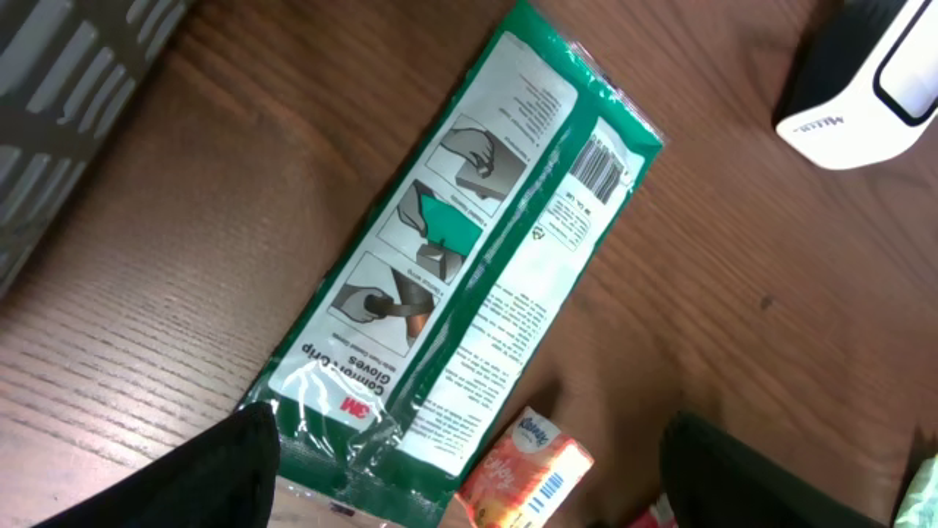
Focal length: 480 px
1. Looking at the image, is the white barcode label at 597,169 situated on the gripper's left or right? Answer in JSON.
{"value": "right"}
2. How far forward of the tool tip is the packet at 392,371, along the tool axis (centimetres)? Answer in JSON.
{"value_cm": 14.2}
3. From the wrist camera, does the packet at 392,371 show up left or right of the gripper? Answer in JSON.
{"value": "left"}
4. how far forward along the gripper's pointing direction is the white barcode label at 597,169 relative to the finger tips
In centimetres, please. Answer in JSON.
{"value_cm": 23.2}
